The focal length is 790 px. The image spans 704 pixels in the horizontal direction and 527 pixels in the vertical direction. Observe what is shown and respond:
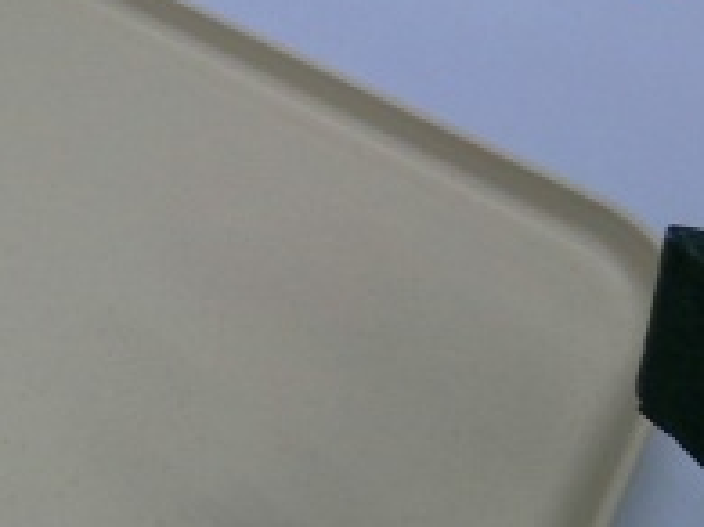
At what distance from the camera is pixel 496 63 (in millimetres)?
296

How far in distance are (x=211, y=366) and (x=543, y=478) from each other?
2.93 inches

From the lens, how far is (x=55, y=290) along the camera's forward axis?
0.602 ft

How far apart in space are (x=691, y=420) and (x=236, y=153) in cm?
16.0

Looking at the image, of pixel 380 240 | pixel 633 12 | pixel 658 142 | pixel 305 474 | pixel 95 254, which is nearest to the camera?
pixel 305 474

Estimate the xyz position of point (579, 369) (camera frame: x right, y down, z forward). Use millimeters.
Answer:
(53, 25, 197)

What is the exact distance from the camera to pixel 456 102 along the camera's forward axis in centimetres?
27.2

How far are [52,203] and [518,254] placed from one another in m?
0.127

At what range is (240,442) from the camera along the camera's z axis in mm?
166

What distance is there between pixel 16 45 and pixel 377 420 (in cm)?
17.6

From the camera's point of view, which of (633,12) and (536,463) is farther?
(633,12)

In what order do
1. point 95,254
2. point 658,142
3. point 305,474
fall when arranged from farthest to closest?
point 658,142, point 95,254, point 305,474

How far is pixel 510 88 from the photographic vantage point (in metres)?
0.284

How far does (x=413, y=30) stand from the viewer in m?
0.302

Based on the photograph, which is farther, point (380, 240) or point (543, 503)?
point (380, 240)

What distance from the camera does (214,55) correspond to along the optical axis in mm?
261

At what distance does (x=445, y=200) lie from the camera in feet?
0.760

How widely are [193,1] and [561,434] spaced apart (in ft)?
0.675

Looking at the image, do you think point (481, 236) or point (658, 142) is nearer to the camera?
point (481, 236)

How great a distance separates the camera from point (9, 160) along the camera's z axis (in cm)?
21.1

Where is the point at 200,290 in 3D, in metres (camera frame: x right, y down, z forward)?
(-0.038, 0.007, 0.192)

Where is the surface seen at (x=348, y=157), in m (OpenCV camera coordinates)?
(-0.002, -0.032, 0.237)

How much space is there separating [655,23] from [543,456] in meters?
0.227
